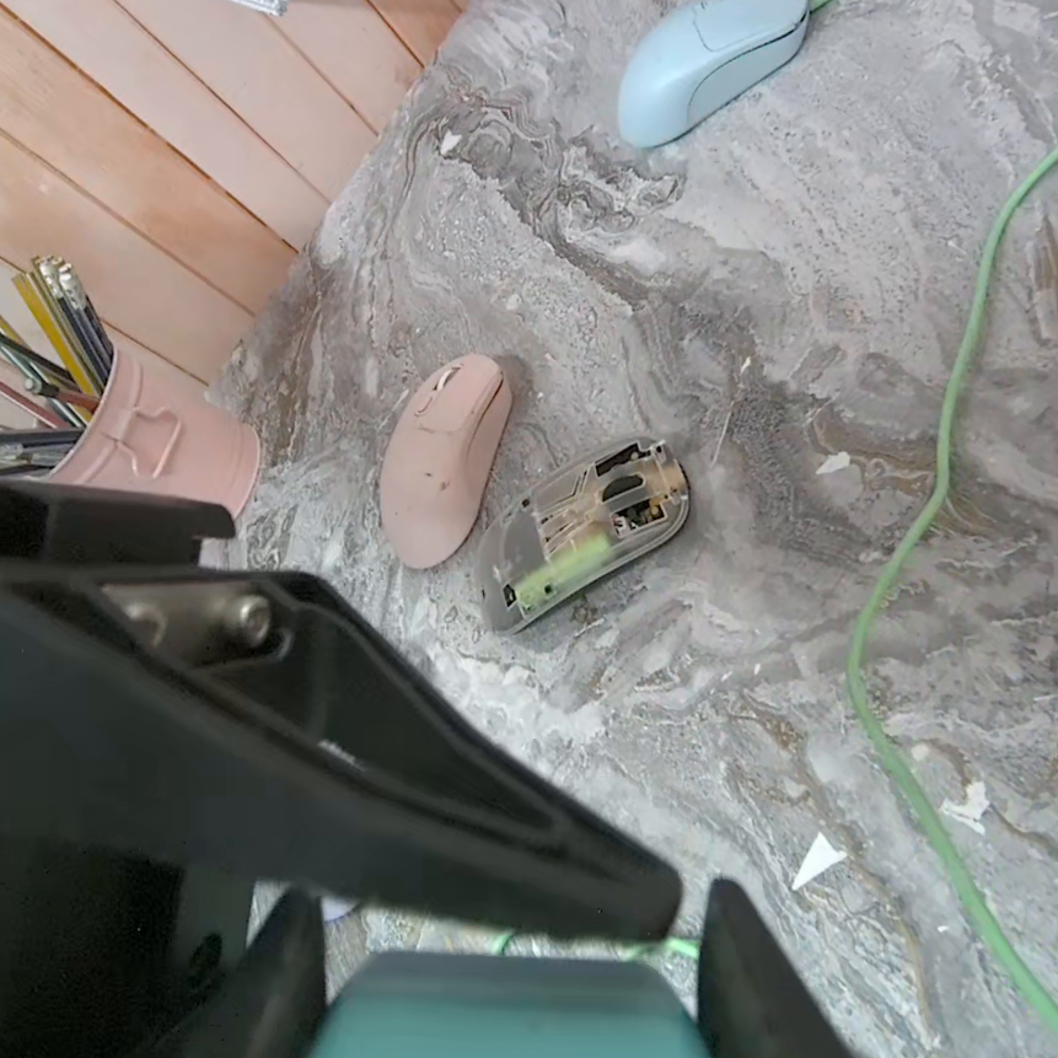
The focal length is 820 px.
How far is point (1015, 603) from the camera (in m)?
0.263
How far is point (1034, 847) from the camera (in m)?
0.236
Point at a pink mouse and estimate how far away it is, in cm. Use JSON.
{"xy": [446, 457], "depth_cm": 41.1}
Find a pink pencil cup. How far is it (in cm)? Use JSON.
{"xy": [146, 438], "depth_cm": 51.3}
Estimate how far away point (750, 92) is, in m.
0.428
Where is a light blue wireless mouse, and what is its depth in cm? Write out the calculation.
Pixel: (713, 54)
Edge pixels: (678, 8), (739, 96)
Apparent size = sqrt((739 - 678)^2 + (96 - 8)^2) = 107 px
True size: about 5.2 cm
Distance = focal length * true size / apparent size = 820 * 5.2 / 107 = 39.9 cm
